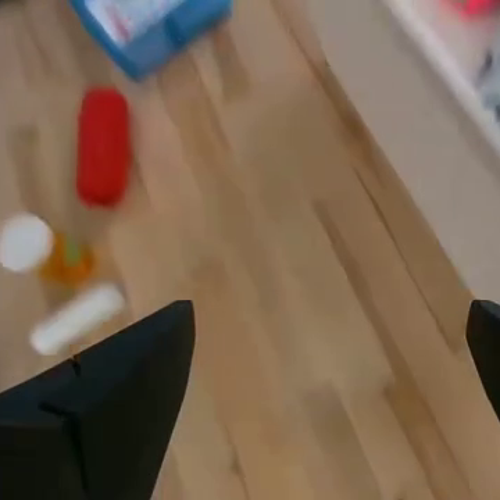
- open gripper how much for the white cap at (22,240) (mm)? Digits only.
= 46
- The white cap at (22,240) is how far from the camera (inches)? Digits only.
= 13.9
